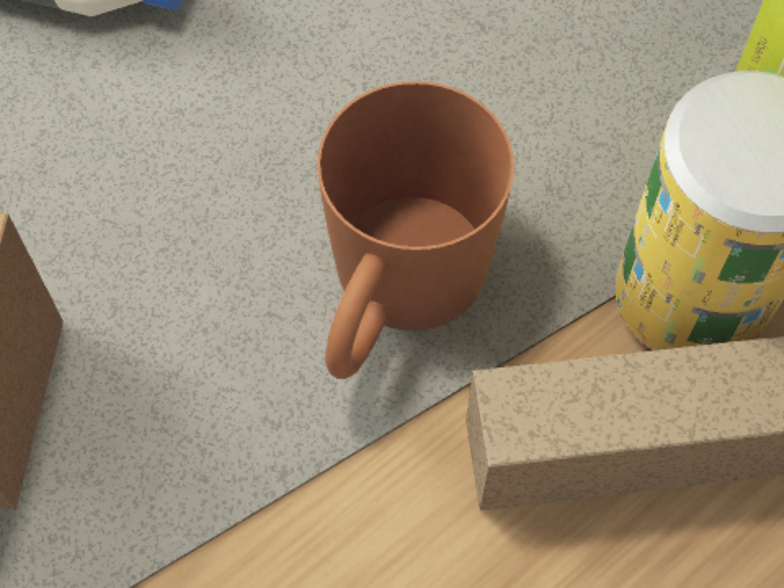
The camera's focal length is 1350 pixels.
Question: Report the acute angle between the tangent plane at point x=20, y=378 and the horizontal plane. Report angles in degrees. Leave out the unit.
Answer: 90

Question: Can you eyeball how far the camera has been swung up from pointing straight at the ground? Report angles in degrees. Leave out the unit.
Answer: 26

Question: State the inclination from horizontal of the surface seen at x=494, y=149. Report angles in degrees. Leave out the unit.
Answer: 88

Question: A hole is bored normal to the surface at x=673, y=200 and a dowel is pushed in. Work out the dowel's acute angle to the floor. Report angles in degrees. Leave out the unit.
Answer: 0

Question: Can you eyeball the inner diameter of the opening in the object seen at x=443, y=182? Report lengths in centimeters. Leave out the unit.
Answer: 7.2

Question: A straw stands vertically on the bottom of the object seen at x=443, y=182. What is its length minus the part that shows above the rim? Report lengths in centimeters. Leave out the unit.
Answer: 8.0

